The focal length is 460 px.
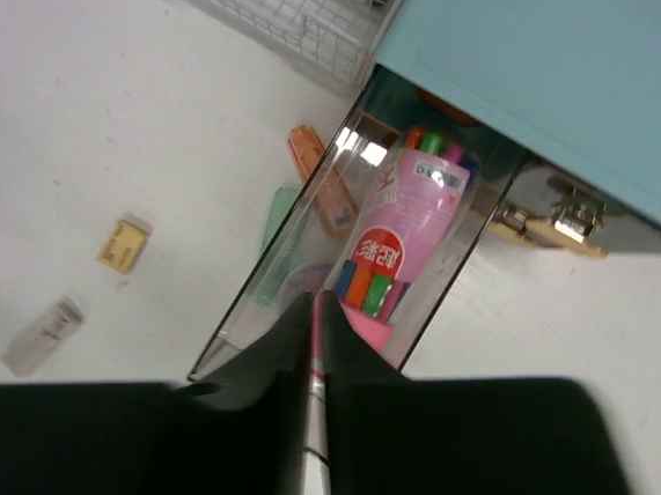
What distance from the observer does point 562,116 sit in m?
0.191

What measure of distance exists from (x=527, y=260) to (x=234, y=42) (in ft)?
0.888

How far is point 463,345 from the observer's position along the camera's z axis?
0.336 meters

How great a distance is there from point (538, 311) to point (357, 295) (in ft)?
0.660

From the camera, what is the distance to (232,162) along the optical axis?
332mm

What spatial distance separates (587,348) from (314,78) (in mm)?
286

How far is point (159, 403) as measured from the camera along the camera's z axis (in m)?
0.033

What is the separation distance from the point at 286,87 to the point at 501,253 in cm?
20.1

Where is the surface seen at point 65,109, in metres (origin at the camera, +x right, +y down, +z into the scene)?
(-0.193, -0.101, 0.329)

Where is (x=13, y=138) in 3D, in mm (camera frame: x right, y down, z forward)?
(-230, -79, 328)

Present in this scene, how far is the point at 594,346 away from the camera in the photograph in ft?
1.112

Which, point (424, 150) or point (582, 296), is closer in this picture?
point (424, 150)

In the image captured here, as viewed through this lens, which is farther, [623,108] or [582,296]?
[582,296]

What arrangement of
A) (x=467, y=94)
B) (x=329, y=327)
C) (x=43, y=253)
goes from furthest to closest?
(x=43, y=253) → (x=467, y=94) → (x=329, y=327)

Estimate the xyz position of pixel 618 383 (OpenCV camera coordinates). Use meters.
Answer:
(0.216, 0.102, 0.339)

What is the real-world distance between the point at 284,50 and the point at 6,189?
8.85 inches

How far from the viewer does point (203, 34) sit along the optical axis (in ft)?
1.095

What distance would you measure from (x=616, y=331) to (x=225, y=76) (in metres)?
0.347

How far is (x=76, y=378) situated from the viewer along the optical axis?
32.7cm

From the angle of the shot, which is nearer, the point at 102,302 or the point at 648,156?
the point at 648,156

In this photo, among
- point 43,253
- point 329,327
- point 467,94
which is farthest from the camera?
point 43,253

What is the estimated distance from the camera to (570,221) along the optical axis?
0.218 meters

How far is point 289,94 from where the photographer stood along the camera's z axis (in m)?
0.335
